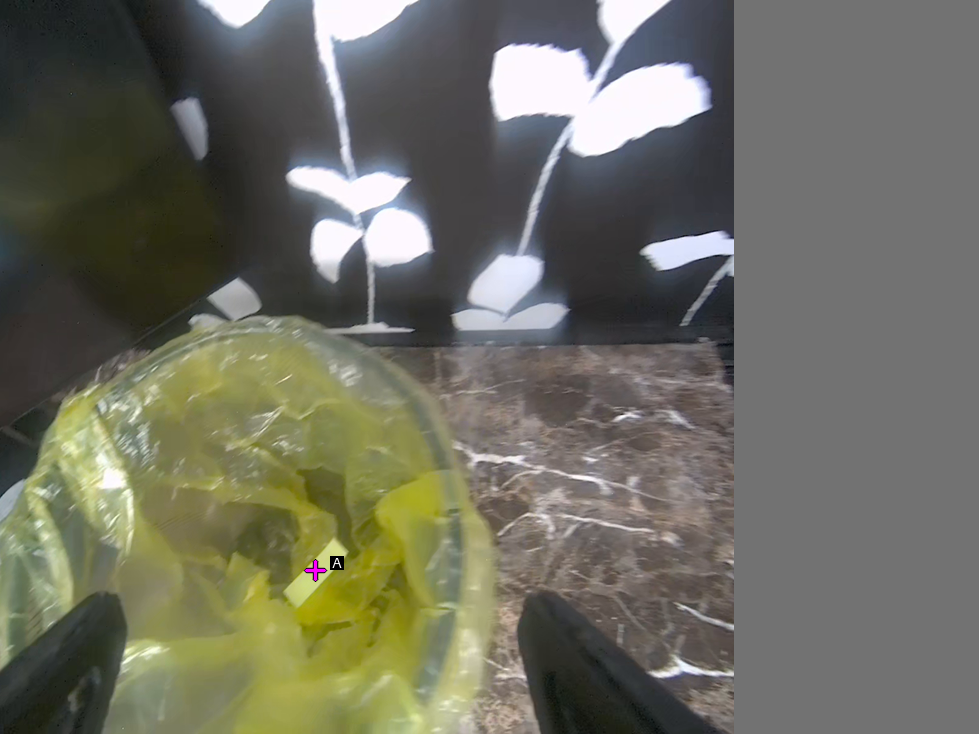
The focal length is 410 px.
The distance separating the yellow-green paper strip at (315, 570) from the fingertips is thirty-two centimetres.
